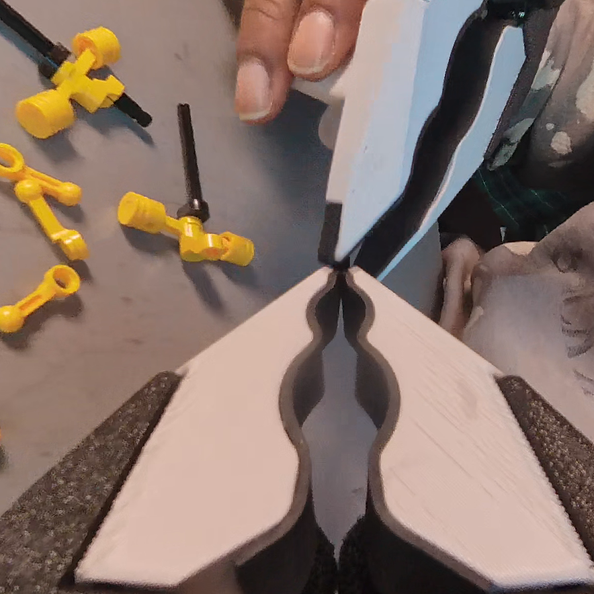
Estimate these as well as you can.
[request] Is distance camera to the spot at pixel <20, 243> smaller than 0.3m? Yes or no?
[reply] Yes.
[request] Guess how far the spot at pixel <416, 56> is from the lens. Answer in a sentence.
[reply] It's about 0.131m away.
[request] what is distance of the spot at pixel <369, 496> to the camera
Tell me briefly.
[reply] 0.074m from the camera.
